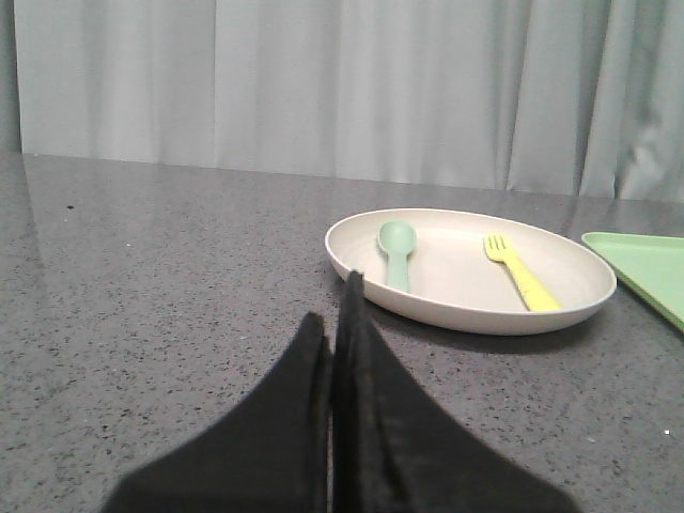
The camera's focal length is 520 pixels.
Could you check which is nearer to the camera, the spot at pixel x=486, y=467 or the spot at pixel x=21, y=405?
The spot at pixel x=486, y=467
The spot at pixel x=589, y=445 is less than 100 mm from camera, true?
Nope
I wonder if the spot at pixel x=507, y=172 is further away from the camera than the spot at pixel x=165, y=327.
Yep
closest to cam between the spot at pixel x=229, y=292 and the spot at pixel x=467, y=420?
The spot at pixel x=467, y=420
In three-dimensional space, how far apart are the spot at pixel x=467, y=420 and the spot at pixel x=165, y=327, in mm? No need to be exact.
About 192 mm
